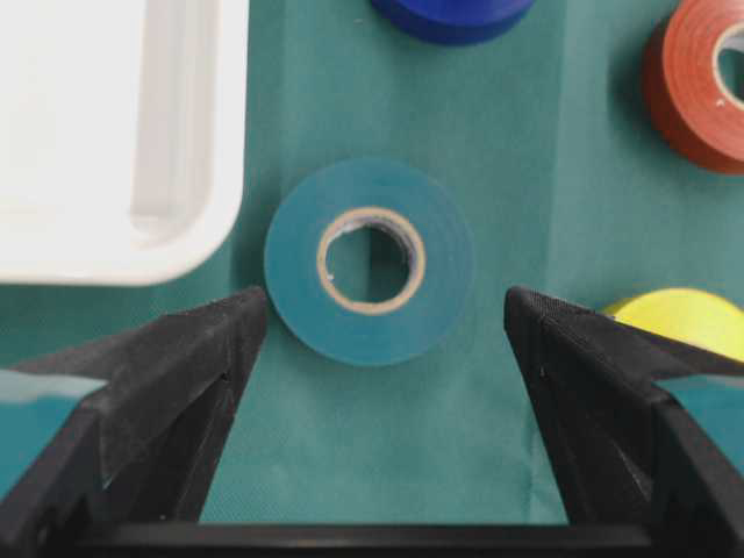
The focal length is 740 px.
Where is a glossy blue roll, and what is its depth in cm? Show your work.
Location: (352, 337)
Edge pixels: (287, 198), (450, 326)
Size in pixels = √((450 - 287)² + (326 - 198)²) = 207 px
Actual size ≈ 7.1 cm
Depth = focal length × actual size / size in pixels = 740 × 7.1 / 207 = 25.4 cm
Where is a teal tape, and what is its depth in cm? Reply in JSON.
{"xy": [712, 398], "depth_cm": 9.1}
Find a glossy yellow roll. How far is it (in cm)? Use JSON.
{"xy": [699, 319], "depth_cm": 26.1}
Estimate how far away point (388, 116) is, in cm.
27.9
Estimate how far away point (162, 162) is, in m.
0.265
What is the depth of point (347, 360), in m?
0.249
